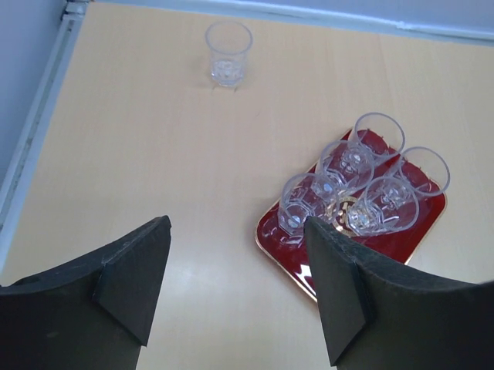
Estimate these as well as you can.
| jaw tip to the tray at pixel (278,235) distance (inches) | 9.0 |
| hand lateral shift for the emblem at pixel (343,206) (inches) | right: 5.1 |
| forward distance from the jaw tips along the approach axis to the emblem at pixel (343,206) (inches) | 5.8 |
